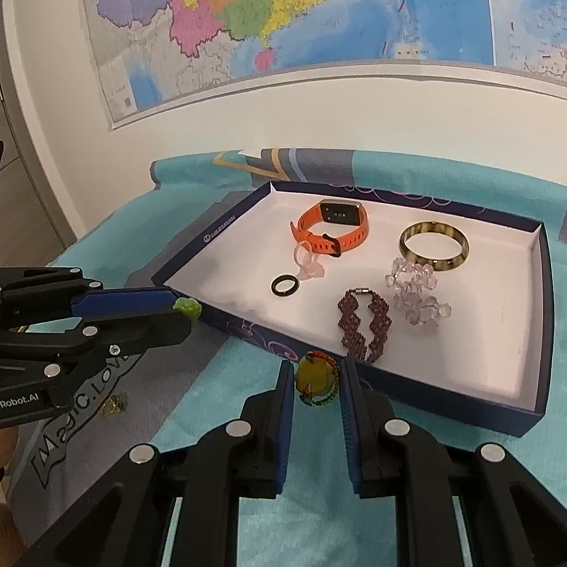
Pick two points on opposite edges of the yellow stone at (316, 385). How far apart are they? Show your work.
Physical size ≈ 2.2 cm
Opposite edges: (316, 350), (316, 406)
Size in the image = 406 - 350 = 56 px
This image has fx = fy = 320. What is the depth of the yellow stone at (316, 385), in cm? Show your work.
Depth = focal length × physical size / size in the image = 320 × 2.2 / 56 = 12.6 cm
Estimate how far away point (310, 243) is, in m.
0.275
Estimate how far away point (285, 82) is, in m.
0.339
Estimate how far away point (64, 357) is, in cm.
9.1
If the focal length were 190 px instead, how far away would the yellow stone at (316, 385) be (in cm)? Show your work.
Depth = focal length × physical size / size in the image = 190 × 2.2 / 56 = 7.5 cm
